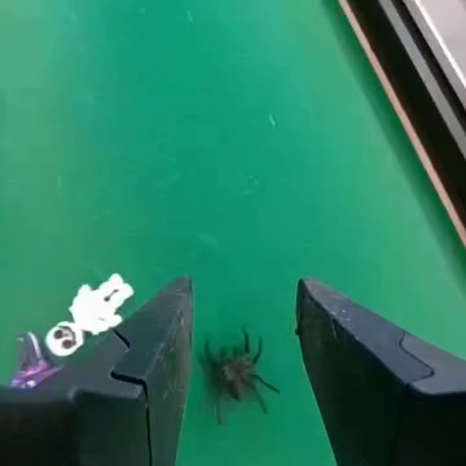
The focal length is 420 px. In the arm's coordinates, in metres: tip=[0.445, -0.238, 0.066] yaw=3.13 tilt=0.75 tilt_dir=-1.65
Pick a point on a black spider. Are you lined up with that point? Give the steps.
Black spider: pixel (237, 369)
Where the gripper would land if lowered vertically: (230, 337)
Gap right in the picture ≈ 0.002 m
Gap up in the picture ≈ -0.012 m
Picture right, in the arm's axes = (cos(yaw), sin(yaw)) = (cos(3.13), sin(3.13)) = (-1.000, 0.012)
Picture up, in the arm's axes = (-sin(yaw), cos(yaw)) = (-0.012, -1.000)
Move = gap right · picture right + gap up · picture up = 0.002 · (-1.000, 0.012) + (-0.012) · (-0.012, -1.000) = (-0.002, 0.012) m
New position = tip + move = (0.445, -0.238) + (-0.002, 0.012) = (0.443, -0.226) m
Distance to move = √((-0.002)² + 0.012²) = 0.012 m
Lined up (within 0.02 m)? 0.012 < 0.02, so yes
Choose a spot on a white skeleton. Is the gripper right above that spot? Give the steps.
White skeleton: pixel (100, 307)
Where the gripper would land if lowered vertically: (230, 337)
Gap right in the picture ≈ -0.051 m
Gap up in the picture ≈ 0.009 m
Picture right, in the arm's axes = (cos(yaw), sin(yaw)) = (cos(3.13), sin(3.13)) = (-1.000, 0.012)
Picture up, in the arm's axes = (-sin(yaw), cos(yaw)) = (-0.012, -1.000)
Move = gap right · picture right + gap up · picture up = -0.051 · (-1.000, 0.012) + 0.009 · (-0.012, -1.000) = (0.051, -0.010) m
New position = tip + move = (0.445, -0.238) + (0.051, -0.010) = (0.496, -0.248) m
Distance to move = √(0.051² + (-0.010)²) = 0.052 m
Lined up (within 0.02 m)? 0.052 ≥ 0.02, so no
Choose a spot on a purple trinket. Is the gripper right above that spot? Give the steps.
Purple trinket: pixel (31, 370)
Where the gripper would land if lowered vertically: (230, 337)
Gap right in the picture ≈ -0.075 m
Gap up in the picture ≈ -0.014 m
Picture right, in the arm's axes = (cos(yaw), sin(yaw)) = (cos(3.13), sin(3.13)) = (-1.000, 0.012)
Picture up, in the arm's axes = (-sin(yaw), cos(yaw)) = (-0.012, -1.000)
Move = gap right · picture right + gap up · picture up = -0.075 · (-1.000, 0.012) + (-0.014) · (-0.012, -1.000) = (0.075, 0.013) m
New position = tip + move = (0.445, -0.238) + (0.075, 0.013) = (0.520, -0.225) m
Distance to move = √(0.075² + 0.013²) = 0.076 m
Lined up (within 0.02 m)? 0.076 ≥ 0.02, so no
